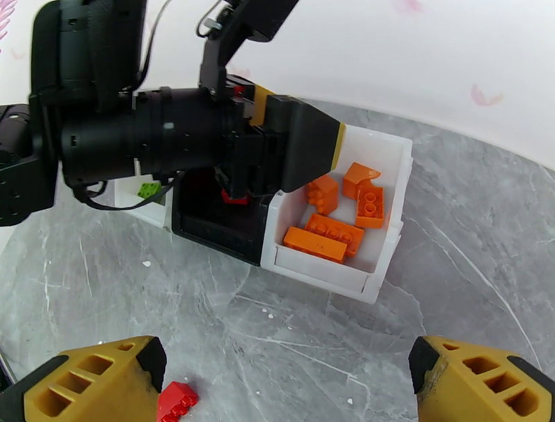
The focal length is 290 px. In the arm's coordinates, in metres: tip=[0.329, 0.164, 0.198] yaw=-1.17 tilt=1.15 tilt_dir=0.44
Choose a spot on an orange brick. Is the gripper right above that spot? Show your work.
Orange brick: at (349, 234)
Where the gripper would land: (308, 387)
Offset right in the picture ≈ 0.051 m
Offset up in the picture ≈ 0.157 m
Picture right, in the arm's axes = (cos(yaw), sin(yaw)) = (cos(-1.17), sin(-1.17)) = (0.390, -0.921)
Picture up, in the arm's axes = (-sin(yaw), cos(yaw)) = (0.921, 0.390)
Move = offset right × picture right + offset up × picture up = 0.051 × (0.390, -0.921) + 0.157 × (0.921, 0.390) = (0.164, 0.014) m
Goal = tip + move = (0.329, 0.164) + (0.164, 0.014) = (0.493, 0.178) m
Distance to move = √(0.164² + 0.014²) = 0.165 m
Lined up (within 0.02 m)? 0.165 ≥ 0.02, so no
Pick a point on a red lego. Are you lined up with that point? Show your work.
Red lego: at (177, 398)
Where the gripper would land: (308, 387)
Offset right in the picture ≈ -0.119 m
Offset up in the picture ≈ -0.020 m
Picture right, in the arm's axes = (cos(yaw), sin(yaw)) = (cos(-1.17), sin(-1.17)) = (0.390, -0.921)
Picture up, in the arm's axes = (-sin(yaw), cos(yaw)) = (0.921, 0.390)
Move = offset right × picture right + offset up × picture up = -0.119 × (0.390, -0.921) + (-0.020) × (0.921, 0.390) = (-0.065, 0.102) m
Goal = tip + move = (0.329, 0.164) + (-0.065, 0.102) = (0.264, 0.266) m
Distance to move = √((-0.065)² + 0.102²) = 0.121 m
Lined up (within 0.02 m)? 0.121 ≥ 0.02, so no
